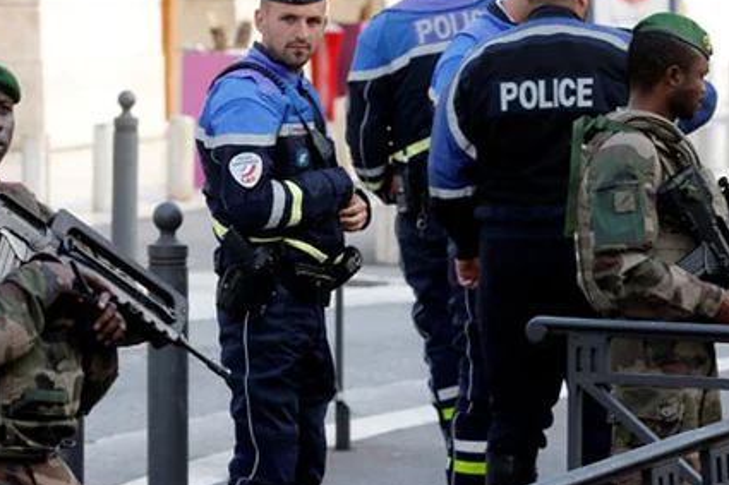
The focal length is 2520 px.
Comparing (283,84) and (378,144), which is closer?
(283,84)

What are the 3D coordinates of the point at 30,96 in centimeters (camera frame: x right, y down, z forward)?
(-369, -161, 2779)

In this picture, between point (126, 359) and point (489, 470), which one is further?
point (126, 359)

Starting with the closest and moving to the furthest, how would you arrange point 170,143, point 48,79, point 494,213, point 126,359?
point 494,213
point 126,359
point 170,143
point 48,79

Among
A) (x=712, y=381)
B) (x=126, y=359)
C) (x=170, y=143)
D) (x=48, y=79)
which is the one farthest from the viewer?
(x=48, y=79)

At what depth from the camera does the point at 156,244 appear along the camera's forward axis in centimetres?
847

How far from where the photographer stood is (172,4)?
32705 millimetres

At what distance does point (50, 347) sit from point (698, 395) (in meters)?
2.00

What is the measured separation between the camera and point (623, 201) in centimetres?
618

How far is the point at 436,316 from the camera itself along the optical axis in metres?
8.57

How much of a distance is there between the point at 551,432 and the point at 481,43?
3818 millimetres

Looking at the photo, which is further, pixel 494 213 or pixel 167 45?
pixel 167 45

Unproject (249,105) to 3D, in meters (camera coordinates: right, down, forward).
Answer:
(-0.31, -0.37, 6.71)

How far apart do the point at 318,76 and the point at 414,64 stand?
18.7 metres

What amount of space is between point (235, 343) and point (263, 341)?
0.11m

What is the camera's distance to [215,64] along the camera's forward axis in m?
26.2

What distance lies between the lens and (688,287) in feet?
20.6

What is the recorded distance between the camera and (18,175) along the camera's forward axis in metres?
23.5

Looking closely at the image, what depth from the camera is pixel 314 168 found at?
6877mm

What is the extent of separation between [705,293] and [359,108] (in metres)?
2.32

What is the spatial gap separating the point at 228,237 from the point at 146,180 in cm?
1818

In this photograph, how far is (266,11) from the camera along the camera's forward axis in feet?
22.2

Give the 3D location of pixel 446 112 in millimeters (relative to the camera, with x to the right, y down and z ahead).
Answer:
(241, -382, 7375)
